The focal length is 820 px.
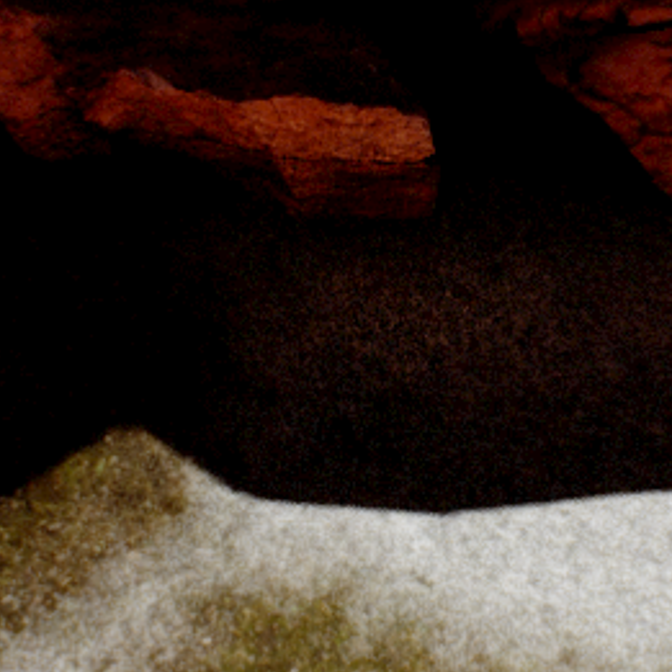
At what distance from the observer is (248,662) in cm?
810

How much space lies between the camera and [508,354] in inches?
403

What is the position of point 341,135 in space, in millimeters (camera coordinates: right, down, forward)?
(96, -2196, 8868)

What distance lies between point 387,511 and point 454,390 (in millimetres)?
1824

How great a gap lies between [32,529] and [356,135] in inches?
205

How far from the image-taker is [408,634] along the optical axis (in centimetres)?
831

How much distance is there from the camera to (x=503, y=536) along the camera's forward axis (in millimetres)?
8936

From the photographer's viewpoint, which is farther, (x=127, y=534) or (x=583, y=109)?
(x=583, y=109)

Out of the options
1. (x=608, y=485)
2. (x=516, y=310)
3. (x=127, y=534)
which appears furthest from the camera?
(x=516, y=310)

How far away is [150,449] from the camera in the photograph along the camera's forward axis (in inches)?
346

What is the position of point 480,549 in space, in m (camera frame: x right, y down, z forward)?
(1.59, 2.27, 8.86)

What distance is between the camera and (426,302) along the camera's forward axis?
10.2 metres

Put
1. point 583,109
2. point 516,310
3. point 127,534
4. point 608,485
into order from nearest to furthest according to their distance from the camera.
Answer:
point 127,534 → point 608,485 → point 516,310 → point 583,109

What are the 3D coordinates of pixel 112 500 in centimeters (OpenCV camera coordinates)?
(-221, 164, 868)

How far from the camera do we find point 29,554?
842 cm

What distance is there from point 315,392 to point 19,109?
15.5 feet

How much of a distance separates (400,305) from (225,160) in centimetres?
270

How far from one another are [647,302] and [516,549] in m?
3.89

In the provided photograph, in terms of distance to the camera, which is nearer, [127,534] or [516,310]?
[127,534]

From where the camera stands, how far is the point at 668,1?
10949 millimetres

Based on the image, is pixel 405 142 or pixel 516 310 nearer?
pixel 405 142

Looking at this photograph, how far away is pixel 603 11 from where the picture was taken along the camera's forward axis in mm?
11267

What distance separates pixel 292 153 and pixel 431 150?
1.58m
